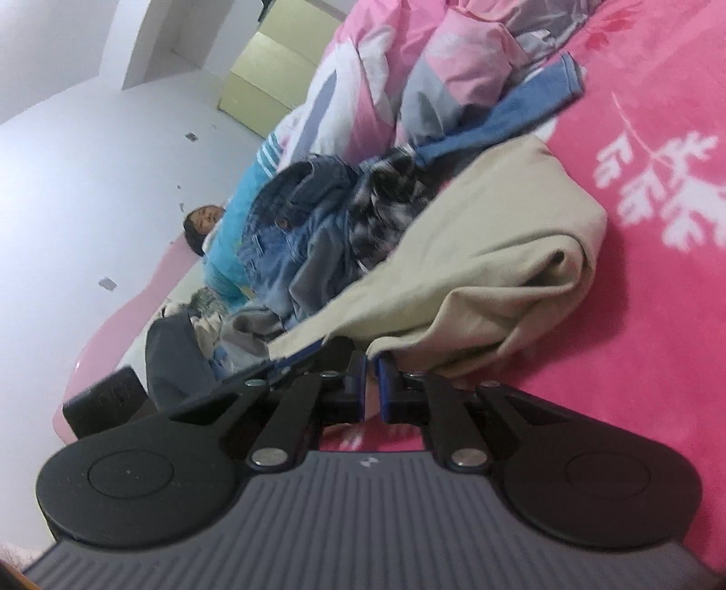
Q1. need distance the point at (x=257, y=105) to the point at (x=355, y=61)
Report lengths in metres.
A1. Looks like 1.993 m.

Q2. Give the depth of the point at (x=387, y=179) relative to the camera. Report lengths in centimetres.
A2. Close to 43.9 cm.

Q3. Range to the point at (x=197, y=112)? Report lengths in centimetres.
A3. Roughly 209.9 cm from the viewpoint.

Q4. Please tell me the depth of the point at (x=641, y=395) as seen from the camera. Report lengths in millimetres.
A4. 85 mm from the camera.

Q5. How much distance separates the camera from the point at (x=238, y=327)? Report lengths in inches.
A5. Maybe 23.1 in.

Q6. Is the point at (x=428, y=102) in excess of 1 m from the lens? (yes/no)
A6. no

